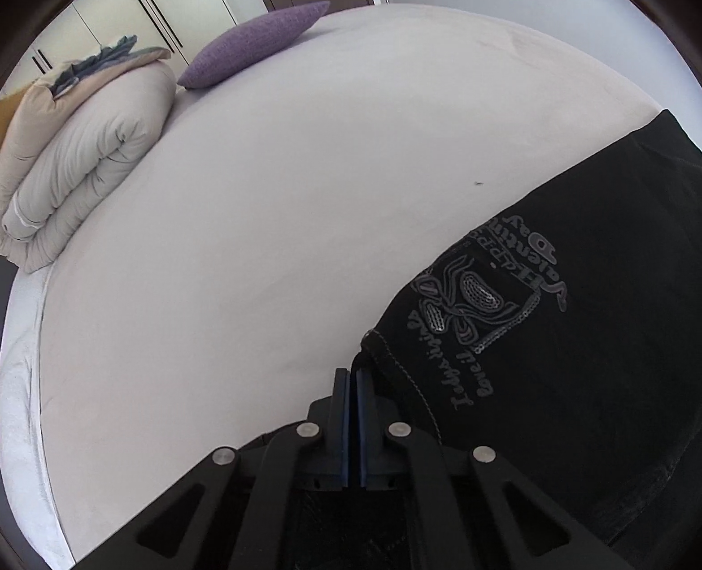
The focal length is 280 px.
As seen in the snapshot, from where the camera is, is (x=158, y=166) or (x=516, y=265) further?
(x=158, y=166)

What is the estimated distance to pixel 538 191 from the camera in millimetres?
163

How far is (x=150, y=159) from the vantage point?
38.4 centimetres

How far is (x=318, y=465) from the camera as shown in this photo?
0.065 metres

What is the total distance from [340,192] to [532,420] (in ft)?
0.669

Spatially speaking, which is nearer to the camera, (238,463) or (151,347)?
(238,463)

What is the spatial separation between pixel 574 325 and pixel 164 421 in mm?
299

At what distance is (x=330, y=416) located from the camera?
87 mm

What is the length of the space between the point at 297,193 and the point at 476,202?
0.143 meters

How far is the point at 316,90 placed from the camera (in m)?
0.309

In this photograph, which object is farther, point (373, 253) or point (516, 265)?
point (373, 253)

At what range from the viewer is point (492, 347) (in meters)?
0.125

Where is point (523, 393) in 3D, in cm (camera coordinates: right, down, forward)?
(9.0, 5.4, 11.4)

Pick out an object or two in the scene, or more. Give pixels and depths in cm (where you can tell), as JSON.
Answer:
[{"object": "purple pillow", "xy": [255, 43]}, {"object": "folded duvet", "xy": [82, 150]}, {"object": "white bed", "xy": [261, 218], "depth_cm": 21.9}]

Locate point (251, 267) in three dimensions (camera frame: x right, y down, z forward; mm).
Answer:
(-75, -14, 200)

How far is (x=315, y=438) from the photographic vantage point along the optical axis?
7.1 cm

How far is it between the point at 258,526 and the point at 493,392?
0.120 metres

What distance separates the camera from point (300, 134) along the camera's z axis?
0.261 m
